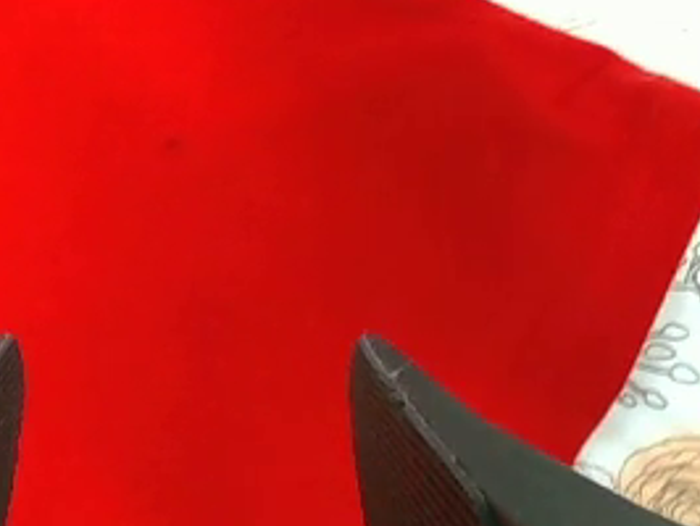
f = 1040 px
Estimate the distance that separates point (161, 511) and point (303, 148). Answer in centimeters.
9.6 cm.
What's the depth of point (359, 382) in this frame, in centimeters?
14.5 cm.
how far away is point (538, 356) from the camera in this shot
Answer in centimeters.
24.3 cm.
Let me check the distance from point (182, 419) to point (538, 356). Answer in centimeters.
8.4 cm.
